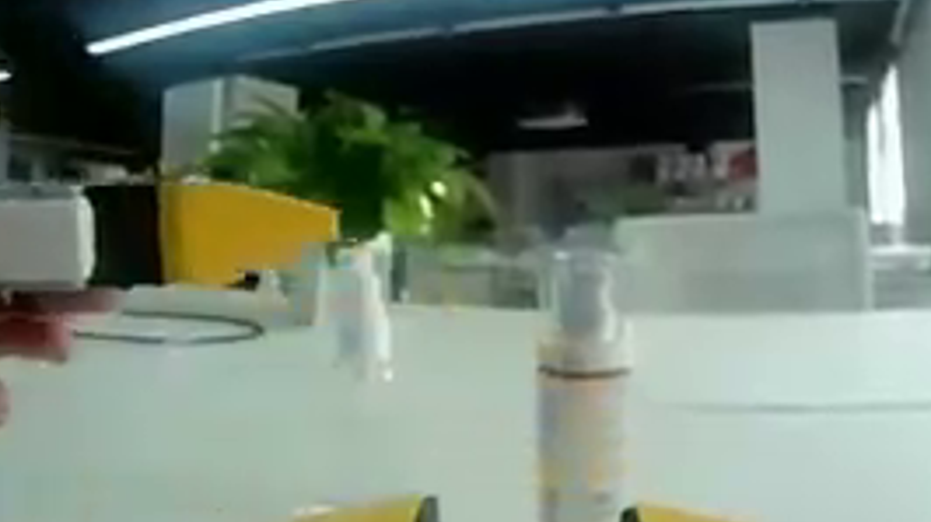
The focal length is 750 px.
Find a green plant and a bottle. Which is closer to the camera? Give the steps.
Green plant: at (351, 155), depth ~ 91.8 cm
Bottle: at (582, 341), depth ~ 25.5 cm
Compare the depths: 25.5 < 91.8
Closer to the camera: bottle
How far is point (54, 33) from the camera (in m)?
4.529
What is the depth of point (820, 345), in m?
0.772
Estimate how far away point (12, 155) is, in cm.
458.8
